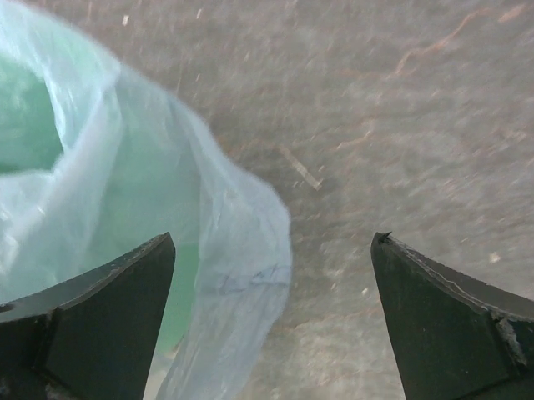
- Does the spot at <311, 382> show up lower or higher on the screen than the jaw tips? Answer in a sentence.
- In the picture, the spot at <311, 382> appears lower than the jaw tips.
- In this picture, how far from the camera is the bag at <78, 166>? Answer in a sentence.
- From the viewpoint of this photo, the bag at <78, 166> is 145 mm away.
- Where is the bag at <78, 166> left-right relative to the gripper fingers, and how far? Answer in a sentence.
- Measured sideways from the fingers, the position of the bag at <78, 166> is 79 mm to the left.
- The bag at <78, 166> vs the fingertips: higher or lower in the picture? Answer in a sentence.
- In the picture, the bag at <78, 166> appears higher than the fingertips.
